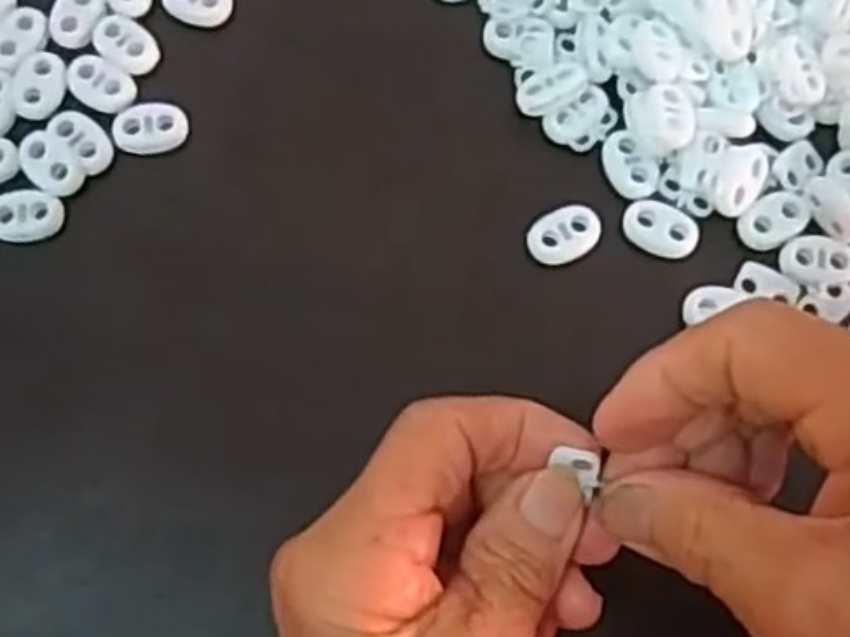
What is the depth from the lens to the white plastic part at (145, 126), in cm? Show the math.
Edges: (111, 129), (189, 129)
True size across the line of sight ≈ 2.4 cm
Size in pixels = 189 - 111 = 78 px
Focal length ≈ 1070 px
Depth = focal length · true size / size in pixels = 1070 · 2.4 / 78 = 32.9 cm
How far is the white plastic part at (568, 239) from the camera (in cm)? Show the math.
Edges: (526, 235), (601, 235)
True size across the line of sight ≈ 2.3 cm
Size in pixels = 601 - 526 = 75 px
Depth = focal length · true size / size in pixels = 1070 · 2.3 / 75 = 32.8 cm
